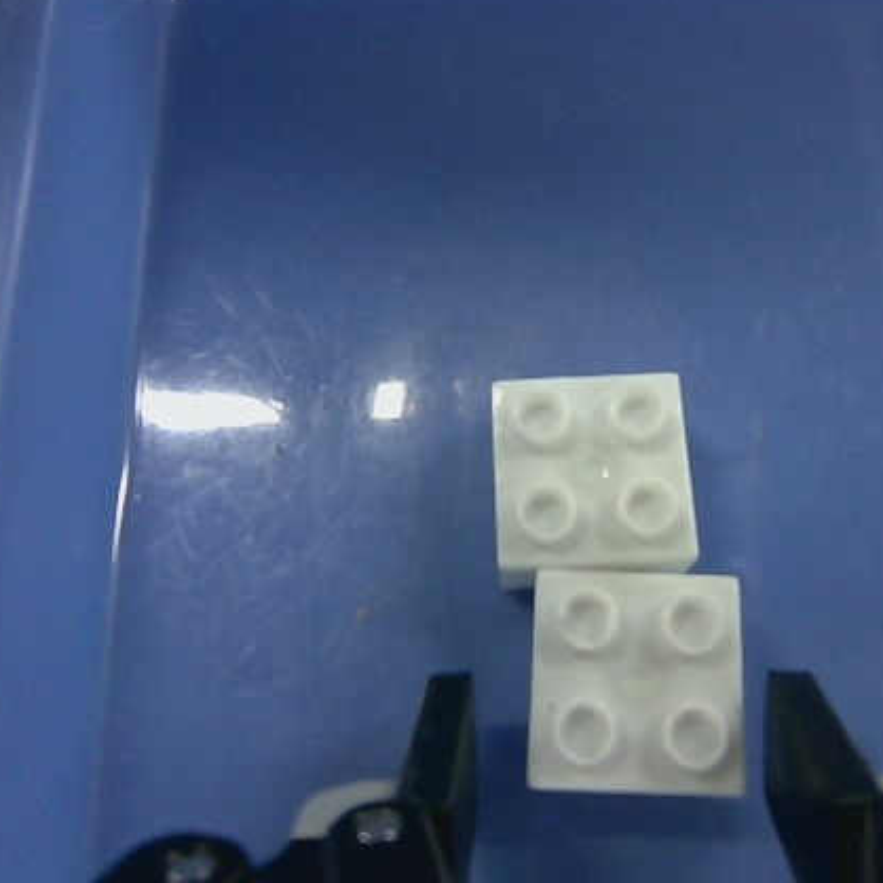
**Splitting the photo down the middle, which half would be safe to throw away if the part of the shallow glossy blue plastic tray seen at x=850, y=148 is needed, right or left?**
Left

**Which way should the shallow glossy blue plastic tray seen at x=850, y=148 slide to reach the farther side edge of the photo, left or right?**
Left

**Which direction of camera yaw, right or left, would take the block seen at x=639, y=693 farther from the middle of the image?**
Left

